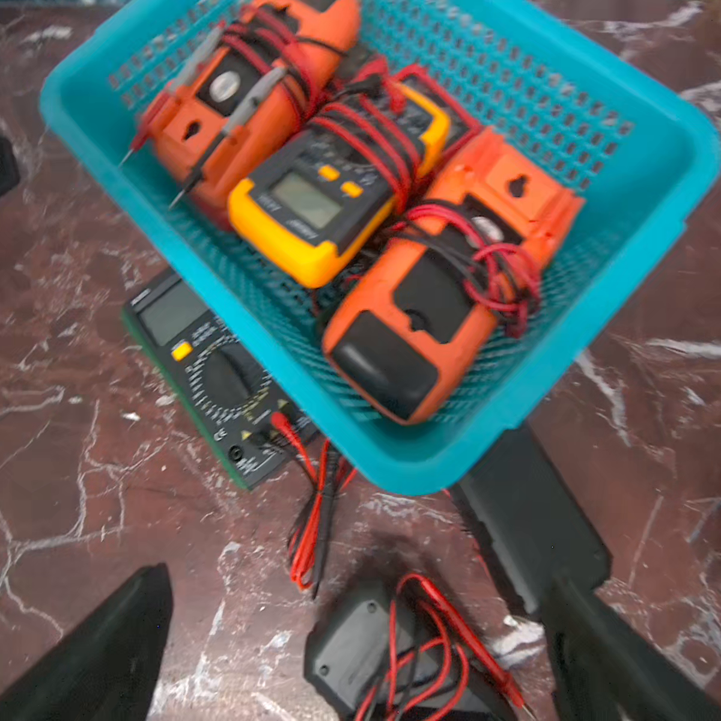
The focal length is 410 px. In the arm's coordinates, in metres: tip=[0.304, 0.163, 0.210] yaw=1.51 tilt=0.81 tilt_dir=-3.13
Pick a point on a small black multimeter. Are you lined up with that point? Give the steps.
Small black multimeter: at (362, 648)
Spot straight below the gripper: (370, 536)
Gap right in the image ≈ -0.004 m
Gap up in the image ≈ -0.053 m
Image right, in the arm's axes = (cos(yaw), sin(yaw)) = (cos(1.51), sin(1.51)) = (0.061, 0.998)
Image up, in the arm's axes = (-sin(yaw), cos(yaw)) = (-0.998, 0.061)
Move = gap right * image right + gap up * image up = -0.004 * (0.061, 0.998) + (-0.053) * (-0.998, 0.061) = (0.053, -0.007) m
Target = tip + move = (0.304, 0.163) + (0.053, -0.007) = (0.357, 0.156) m
Distance to move = sqrt(0.053^2 + (-0.007)^2) = 0.053 m
Lined up (within 0.02 m)? 0.053 >= 0.02, so no
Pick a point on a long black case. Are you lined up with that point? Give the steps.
Long black case: at (530, 531)
Spot straight below the gripper: (370, 536)
Gap right in the image ≈ 0.093 m
Gap up in the image ≈ 0.006 m
Image right, in the arm's axes = (cos(yaw), sin(yaw)) = (cos(1.51), sin(1.51)) = (0.061, 0.998)
Image up, in the arm's axes = (-sin(yaw), cos(yaw)) = (-0.998, 0.061)
Move = gap right * image right + gap up * image up = 0.093 * (0.061, 0.998) + 0.006 * (-0.998, 0.061) = (0.000, 0.093) m
Target = tip + move = (0.304, 0.163) + (0.000, 0.093) = (0.304, 0.256) m
Distance to move = sqrt(0.000^2 + 0.093^2) = 0.093 m
Lined up (within 0.02 m)? 0.093 >= 0.02, so no
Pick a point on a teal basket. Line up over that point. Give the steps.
Teal basket: at (407, 474)
Spot straight below the gripper: (370, 536)
Gap right in the image ≈ 0.020 m
Gap up in the image ≈ 0.030 m
Image right, in the arm's axes = (cos(yaw), sin(yaw)) = (cos(1.51), sin(1.51)) = (0.061, 0.998)
Image up, in the arm's axes = (-sin(yaw), cos(yaw)) = (-0.998, 0.061)
Move = gap right * image right + gap up * image up = 0.020 * (0.061, 0.998) + 0.030 * (-0.998, 0.061) = (-0.029, 0.022) m
Target = tip + move = (0.304, 0.163) + (-0.029, 0.022) = (0.275, 0.185) m
Distance to move = sqrt((-0.029)^2 + 0.022^2) = 0.036 m
Lined up before the move (within 0.02 m)? 0.036 >= 0.02, so no
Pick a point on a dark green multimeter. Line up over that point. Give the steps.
Dark green multimeter: at (213, 374)
Spot straight below the gripper: (370, 536)
Gap right in the image ≈ -0.110 m
Gap up in the image ≈ 0.100 m
Image right, in the arm's axes = (cos(yaw), sin(yaw)) = (cos(1.51), sin(1.51)) = (0.061, 0.998)
Image up, in the arm's axes = (-sin(yaw), cos(yaw)) = (-0.998, 0.061)
Move = gap right * image right + gap up * image up = -0.110 * (0.061, 0.998) + 0.100 * (-0.998, 0.061) = (-0.107, -0.104) m
Target = tip + move = (0.304, 0.163) + (-0.107, -0.104) = (0.197, 0.059) m
Distance to move = sqrt((-0.107)^2 + (-0.104)^2) = 0.149 m
Lined up before the move (within 0.02 m)? 0.149 >= 0.02, so no
